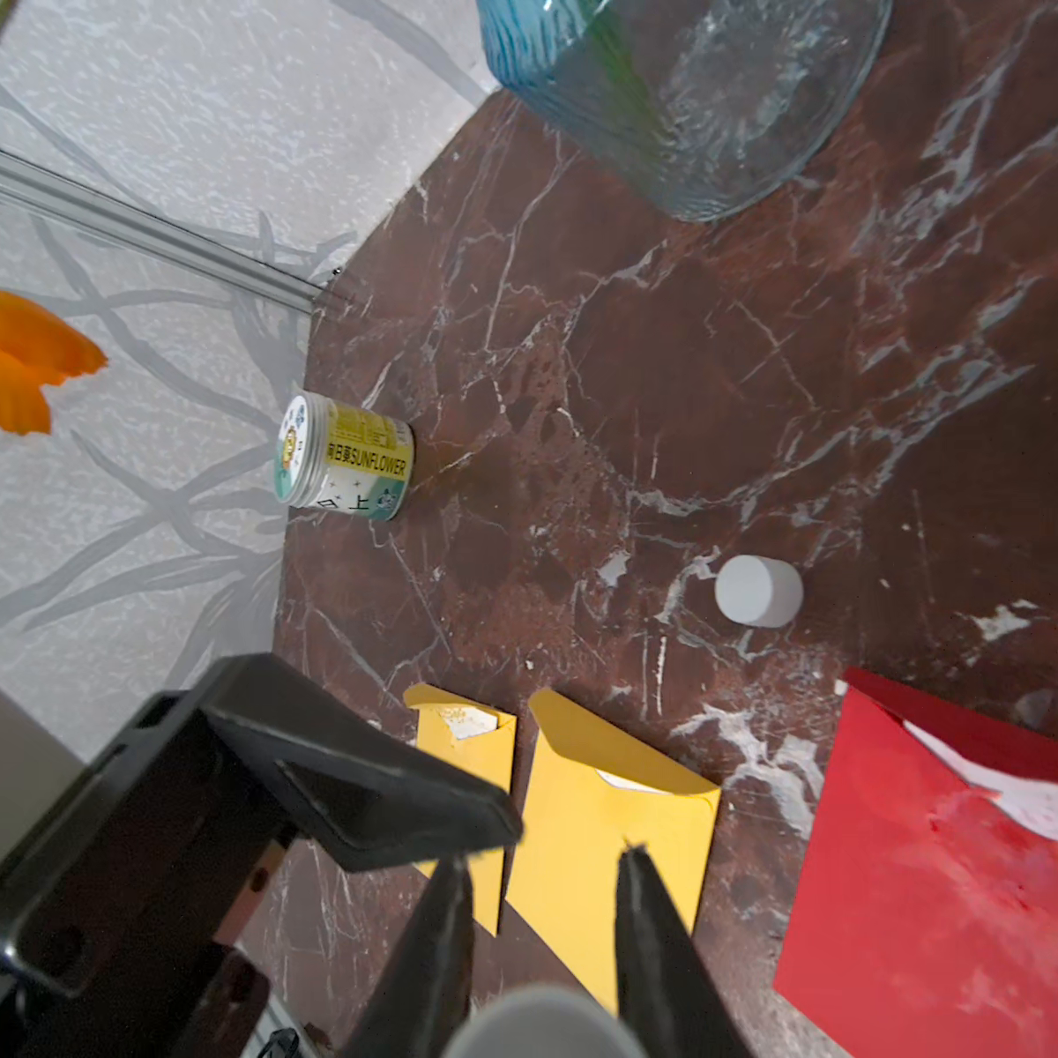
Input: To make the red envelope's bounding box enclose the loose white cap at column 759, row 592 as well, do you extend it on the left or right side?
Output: left
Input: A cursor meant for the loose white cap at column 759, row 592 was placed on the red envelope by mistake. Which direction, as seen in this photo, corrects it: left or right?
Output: left
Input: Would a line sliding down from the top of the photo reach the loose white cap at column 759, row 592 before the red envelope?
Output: yes
